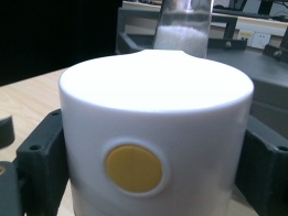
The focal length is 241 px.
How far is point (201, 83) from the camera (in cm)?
7.0
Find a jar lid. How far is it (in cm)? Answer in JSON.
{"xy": [157, 114], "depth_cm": 5.7}
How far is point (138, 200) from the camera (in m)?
0.067
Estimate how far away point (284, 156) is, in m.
0.070
